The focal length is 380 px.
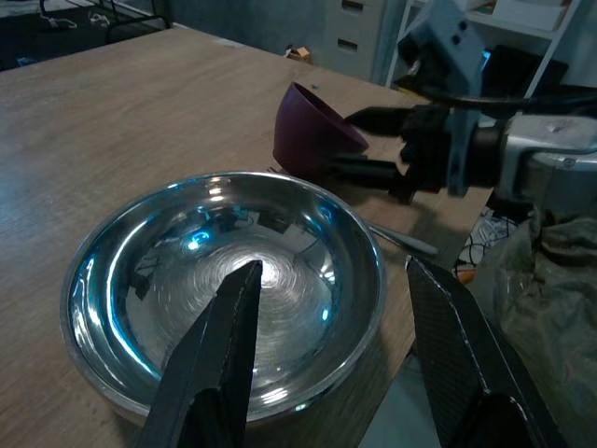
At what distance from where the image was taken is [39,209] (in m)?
0.335

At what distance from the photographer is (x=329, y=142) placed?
348mm

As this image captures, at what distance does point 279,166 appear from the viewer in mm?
415

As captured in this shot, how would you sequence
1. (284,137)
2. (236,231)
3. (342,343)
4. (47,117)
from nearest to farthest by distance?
1. (342,343)
2. (236,231)
3. (284,137)
4. (47,117)

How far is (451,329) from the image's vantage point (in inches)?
3.16

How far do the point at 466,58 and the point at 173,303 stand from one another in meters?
0.240

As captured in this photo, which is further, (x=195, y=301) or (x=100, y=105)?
(x=100, y=105)

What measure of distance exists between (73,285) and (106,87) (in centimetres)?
43.7

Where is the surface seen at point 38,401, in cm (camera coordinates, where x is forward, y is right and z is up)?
(21.1, -15.0, -10.2)

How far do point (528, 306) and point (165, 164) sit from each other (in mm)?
690

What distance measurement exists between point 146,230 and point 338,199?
0.128 meters

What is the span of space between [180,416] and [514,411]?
5.5cm

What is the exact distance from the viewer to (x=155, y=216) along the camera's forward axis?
0.249 meters

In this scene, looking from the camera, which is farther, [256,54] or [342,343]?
[256,54]

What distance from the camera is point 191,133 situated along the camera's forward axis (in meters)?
0.459

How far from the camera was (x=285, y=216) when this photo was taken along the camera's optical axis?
10.89 inches

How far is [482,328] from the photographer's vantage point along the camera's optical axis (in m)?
0.076

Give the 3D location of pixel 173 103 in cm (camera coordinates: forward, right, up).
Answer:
(51.6, -17.9, 16.0)

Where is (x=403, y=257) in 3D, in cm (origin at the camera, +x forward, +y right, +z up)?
(32.2, 8.5, -3.1)

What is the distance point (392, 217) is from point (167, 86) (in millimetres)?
393

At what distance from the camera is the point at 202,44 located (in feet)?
2.329

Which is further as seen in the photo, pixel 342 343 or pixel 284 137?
pixel 284 137

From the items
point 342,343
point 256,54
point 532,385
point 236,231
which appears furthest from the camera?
point 256,54
